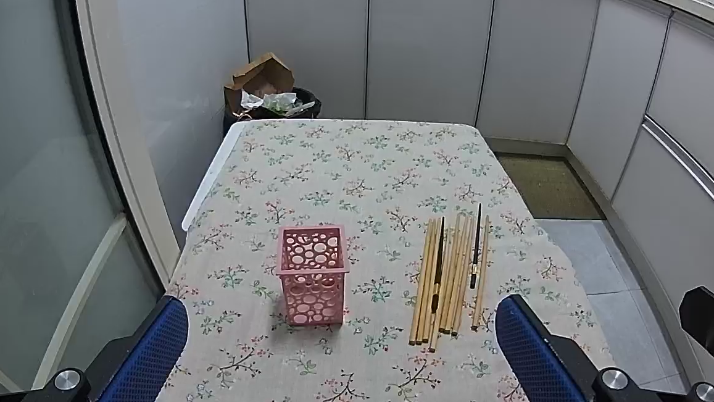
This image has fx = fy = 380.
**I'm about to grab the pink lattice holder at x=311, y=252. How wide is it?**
about 7.1 cm

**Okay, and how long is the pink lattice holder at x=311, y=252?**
about 12.1 cm

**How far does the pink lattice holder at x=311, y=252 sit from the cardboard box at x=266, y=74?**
about 81.0 cm

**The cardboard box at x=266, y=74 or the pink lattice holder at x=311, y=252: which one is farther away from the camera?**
the cardboard box

